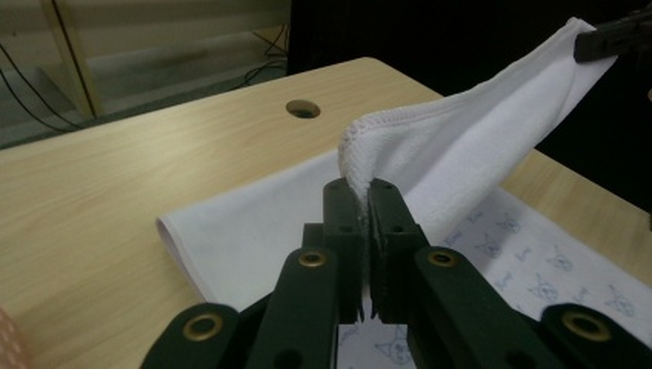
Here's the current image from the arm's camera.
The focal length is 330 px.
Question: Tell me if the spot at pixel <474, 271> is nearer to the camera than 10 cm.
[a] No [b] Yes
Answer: [b] Yes

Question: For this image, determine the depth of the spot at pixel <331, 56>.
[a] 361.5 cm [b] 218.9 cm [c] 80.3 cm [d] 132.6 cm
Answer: [d] 132.6 cm

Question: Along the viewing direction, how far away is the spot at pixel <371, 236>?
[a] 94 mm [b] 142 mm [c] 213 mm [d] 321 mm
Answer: [a] 94 mm

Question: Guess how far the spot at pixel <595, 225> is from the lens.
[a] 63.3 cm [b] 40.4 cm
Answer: [b] 40.4 cm

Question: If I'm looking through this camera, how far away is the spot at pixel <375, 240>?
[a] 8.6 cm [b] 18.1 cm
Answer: [a] 8.6 cm

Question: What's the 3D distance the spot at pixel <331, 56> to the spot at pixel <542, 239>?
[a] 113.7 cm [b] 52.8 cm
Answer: [a] 113.7 cm

